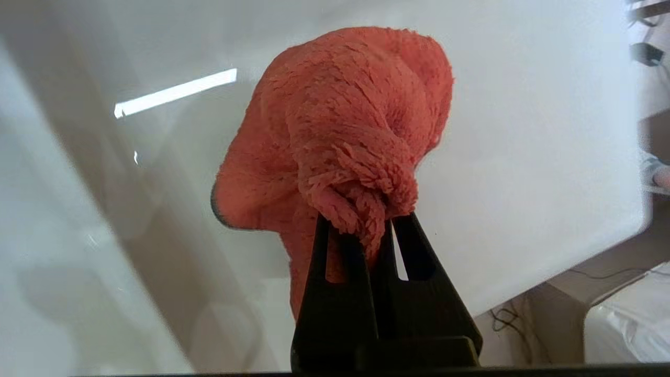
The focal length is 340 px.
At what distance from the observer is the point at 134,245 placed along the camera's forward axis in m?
0.168

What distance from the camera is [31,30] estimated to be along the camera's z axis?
5.94 inches

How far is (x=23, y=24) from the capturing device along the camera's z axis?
0.149m

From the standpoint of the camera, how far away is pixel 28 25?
0.493 ft
